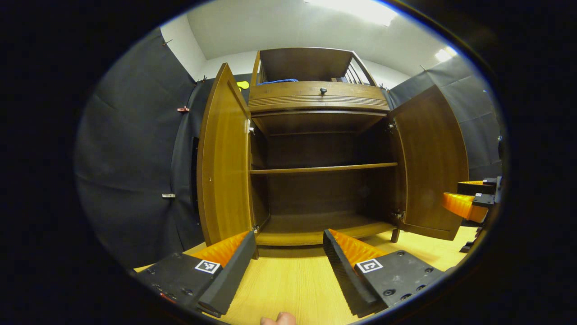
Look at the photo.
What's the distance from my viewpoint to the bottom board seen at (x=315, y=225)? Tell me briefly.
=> That's 612 millimeters.
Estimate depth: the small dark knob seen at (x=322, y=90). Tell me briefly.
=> It's about 457 millimeters away.
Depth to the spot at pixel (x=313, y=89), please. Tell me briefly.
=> Estimated at 483 millimeters.
